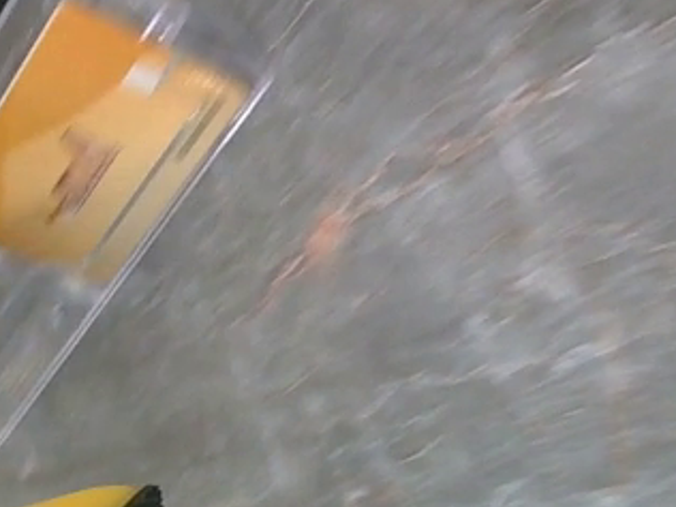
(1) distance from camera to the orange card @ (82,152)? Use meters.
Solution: 0.251 m.
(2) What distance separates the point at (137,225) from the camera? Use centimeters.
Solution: 27.4 cm.
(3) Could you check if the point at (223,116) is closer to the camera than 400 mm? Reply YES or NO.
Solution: YES.
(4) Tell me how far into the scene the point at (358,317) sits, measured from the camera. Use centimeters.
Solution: 23.1 cm.
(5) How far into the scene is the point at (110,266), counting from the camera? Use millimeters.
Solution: 284 mm.
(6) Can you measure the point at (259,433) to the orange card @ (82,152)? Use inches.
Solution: 3.8 in.
